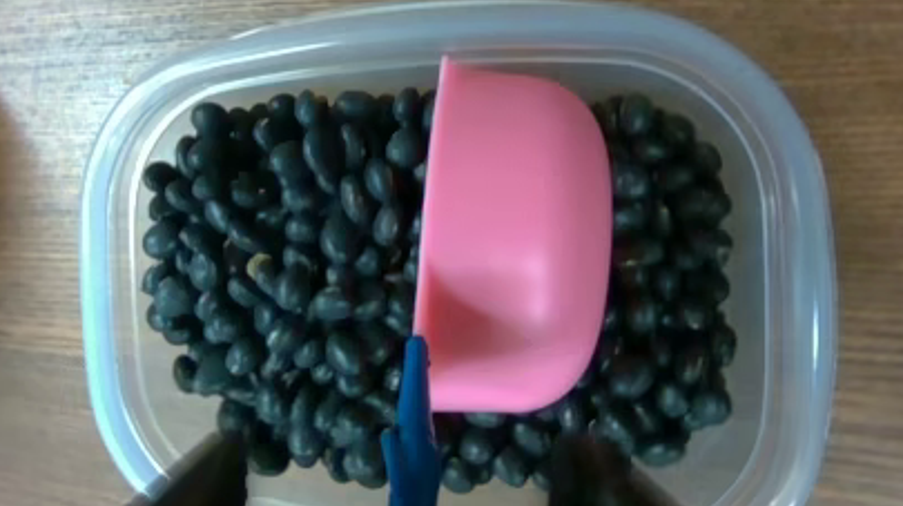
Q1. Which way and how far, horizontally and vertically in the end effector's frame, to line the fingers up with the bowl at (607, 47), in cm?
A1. The gripper should go 3.7 centimeters right and 4.1 centimeters up.

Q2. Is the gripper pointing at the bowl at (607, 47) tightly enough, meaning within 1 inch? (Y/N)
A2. N.

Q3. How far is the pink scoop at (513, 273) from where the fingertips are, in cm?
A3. Estimated at 4.1 centimeters.

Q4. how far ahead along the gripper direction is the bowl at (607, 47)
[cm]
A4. 6.4 centimeters forward.

